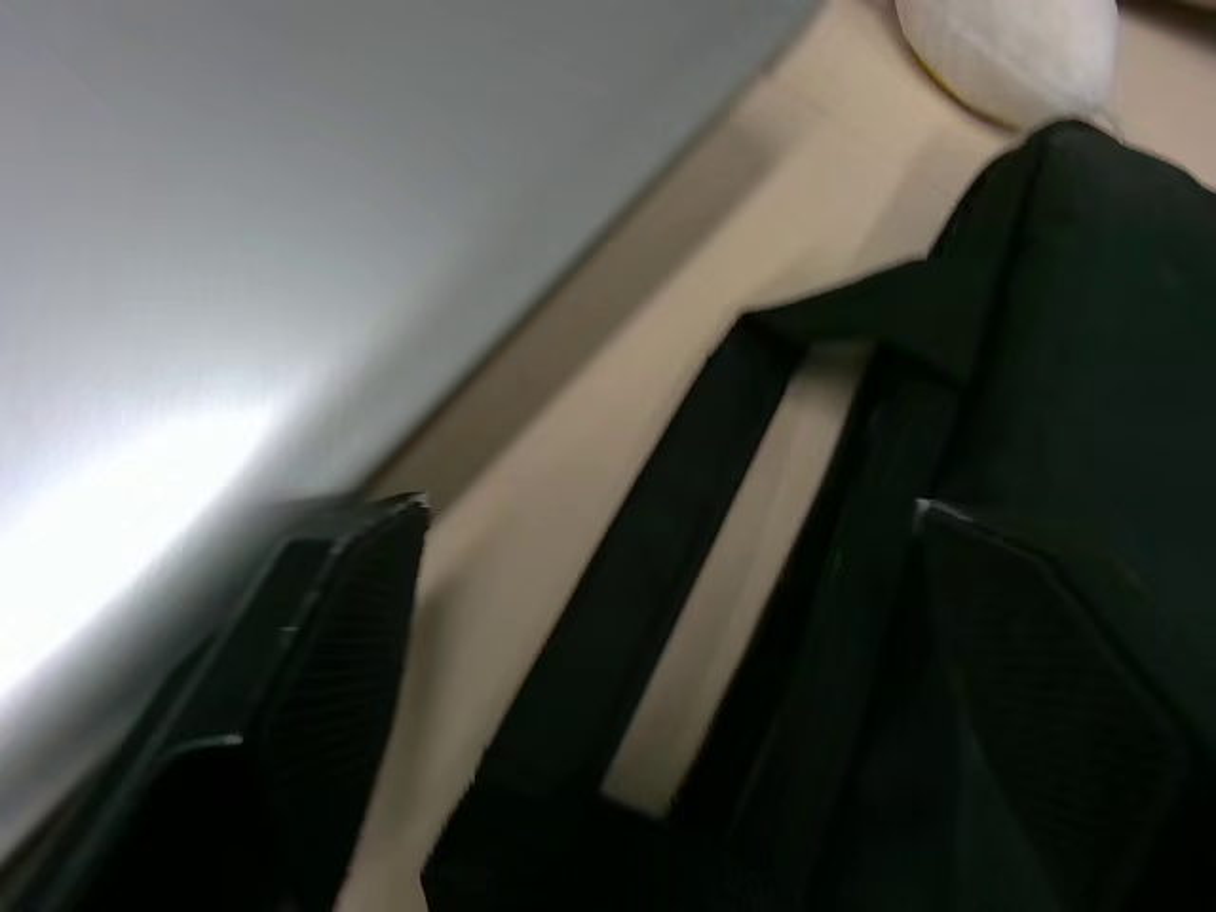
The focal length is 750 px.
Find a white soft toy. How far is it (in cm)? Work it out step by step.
Pixel: (1023, 61)
Endpoints: (924, 63), (1114, 63)
Size in pixels = 1114 − 924 = 190 px
True size ≈ 7.0 cm
Depth = focal length × true size ÷ size in pixels = 750 × 7.0 ÷ 190 = 27.6 cm
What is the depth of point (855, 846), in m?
0.109
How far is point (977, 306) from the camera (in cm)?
16.6
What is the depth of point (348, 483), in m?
0.106
